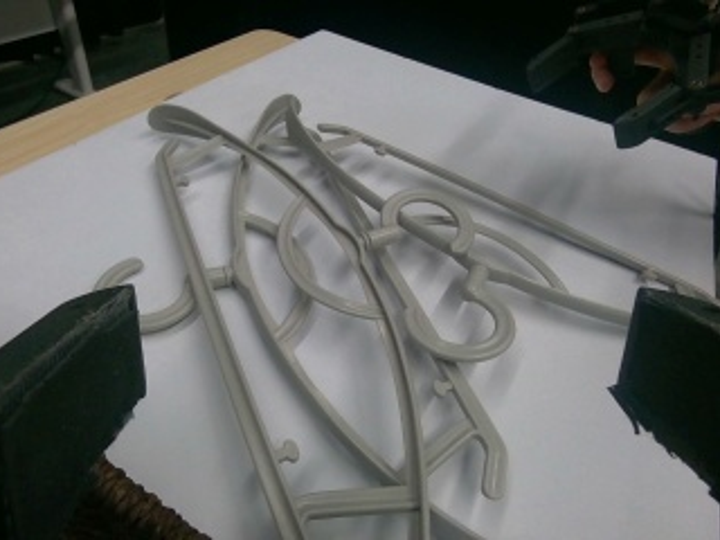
Q1. Tell me the distance from the viewpoint to the spot at 543,408.
A1. 28.4 centimeters

Q2. Tell me the distance from the viewpoint to the spot at 217,484.
A2. 22.6 centimeters

Q3. Tell me the distance from the viewpoint to the spot at 271,37.
A3. 67.3 centimeters

Q4. Tell me the distance from the viewpoint to the spot at 334,259.
A4. 34.6 centimeters

Q5. Tell me the distance from the viewpoint to the spot at 358,145.
A5. 46.6 centimeters

Q6. Tell me the distance from the viewpoint to the spot at 338,502.
A6. 22.2 centimeters

